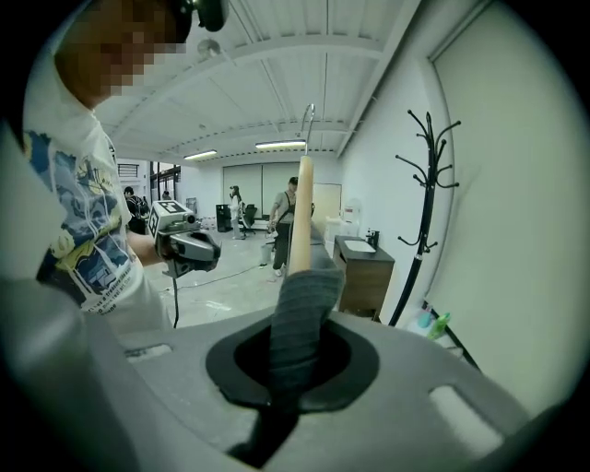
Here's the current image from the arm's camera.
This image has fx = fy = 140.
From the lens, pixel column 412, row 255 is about 0.89 m away.
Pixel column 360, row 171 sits 2.27 m from the camera.
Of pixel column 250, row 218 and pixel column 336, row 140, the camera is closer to pixel column 336, row 140.
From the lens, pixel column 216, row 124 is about 2.35 m away.
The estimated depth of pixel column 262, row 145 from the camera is 2.94 m.
